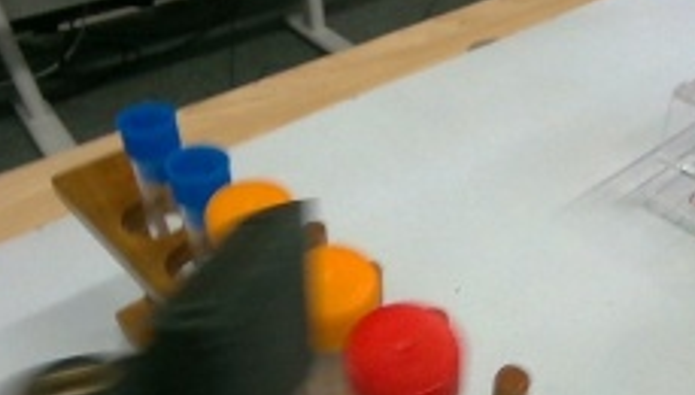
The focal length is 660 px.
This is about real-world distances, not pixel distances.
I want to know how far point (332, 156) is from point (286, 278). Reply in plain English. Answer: That's roughly 12.4 inches.
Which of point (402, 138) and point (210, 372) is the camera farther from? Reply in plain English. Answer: Probably point (402, 138).
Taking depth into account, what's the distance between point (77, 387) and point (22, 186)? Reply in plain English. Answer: My estimate is 15.9 inches.
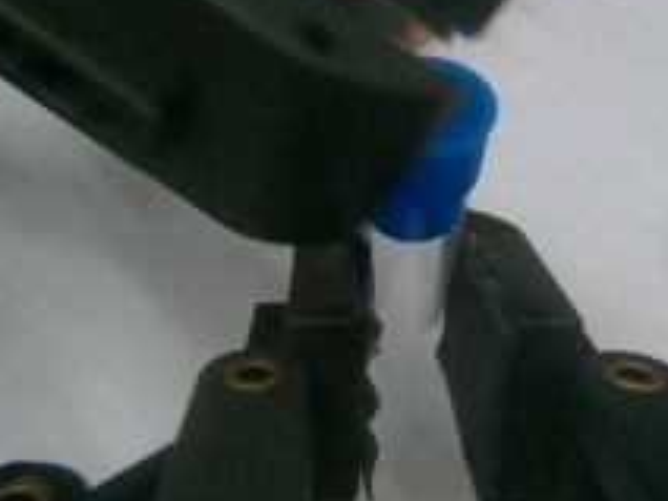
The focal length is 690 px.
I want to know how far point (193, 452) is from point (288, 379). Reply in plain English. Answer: That's roughly 0.5 inches.
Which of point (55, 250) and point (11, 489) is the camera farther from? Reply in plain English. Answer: Probably point (55, 250).
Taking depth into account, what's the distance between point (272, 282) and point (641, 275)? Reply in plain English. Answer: My estimate is 5.0 inches.
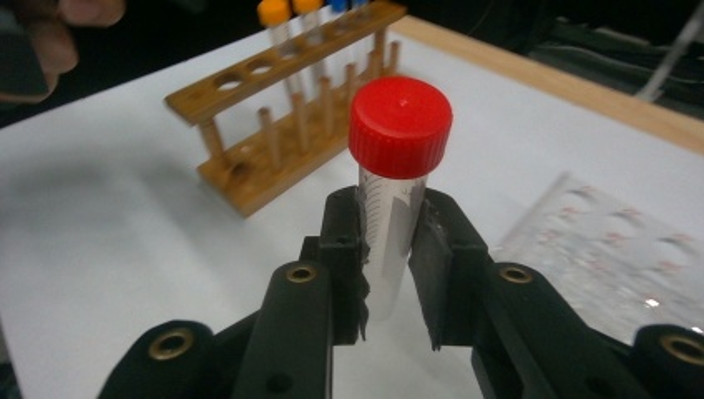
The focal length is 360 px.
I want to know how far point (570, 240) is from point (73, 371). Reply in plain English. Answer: That's roughly 11.5 inches.
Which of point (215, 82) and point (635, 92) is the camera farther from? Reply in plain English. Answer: Probably point (635, 92).
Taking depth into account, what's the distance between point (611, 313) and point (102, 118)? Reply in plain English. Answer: My estimate is 18.3 inches.
